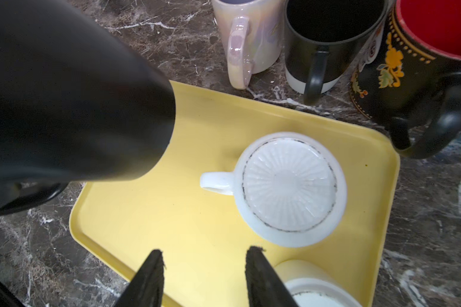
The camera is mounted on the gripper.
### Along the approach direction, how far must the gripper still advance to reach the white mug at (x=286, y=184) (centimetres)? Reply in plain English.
The approach depth from the fingertips to the white mug at (x=286, y=184) is about 7.3 cm.

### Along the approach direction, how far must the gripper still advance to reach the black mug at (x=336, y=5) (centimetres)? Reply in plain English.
The approach depth from the fingertips to the black mug at (x=336, y=5) is about 20.3 cm.

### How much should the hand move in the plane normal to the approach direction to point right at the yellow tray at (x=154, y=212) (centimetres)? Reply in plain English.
The in-plane displacement from the gripper axis to the yellow tray at (x=154, y=212) amounts to 6.9 cm to the left and 12.3 cm down.

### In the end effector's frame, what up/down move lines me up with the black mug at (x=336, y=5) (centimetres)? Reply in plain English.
The gripper's vertical error to the black mug at (x=336, y=5), expressed in its own frame, is 11.6 cm up.

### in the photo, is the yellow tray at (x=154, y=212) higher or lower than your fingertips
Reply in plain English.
In the photo, the yellow tray at (x=154, y=212) appears higher than the fingertips.

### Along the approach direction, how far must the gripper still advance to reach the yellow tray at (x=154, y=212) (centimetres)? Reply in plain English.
The approach depth from the fingertips to the yellow tray is about 15.4 cm.

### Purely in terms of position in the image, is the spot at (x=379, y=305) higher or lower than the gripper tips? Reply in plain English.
The spot at (x=379, y=305) is lower in the image.

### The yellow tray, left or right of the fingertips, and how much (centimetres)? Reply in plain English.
The lateral offset of the yellow tray from the gripper fingertips is 6.9 cm to the left.

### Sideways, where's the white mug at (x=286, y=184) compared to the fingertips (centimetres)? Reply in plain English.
The off-center distance of the white mug at (x=286, y=184) from the gripper centerline is 7.0 cm to the right.

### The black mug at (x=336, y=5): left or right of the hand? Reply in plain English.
Measured against the claw, the black mug at (x=336, y=5) lies right.

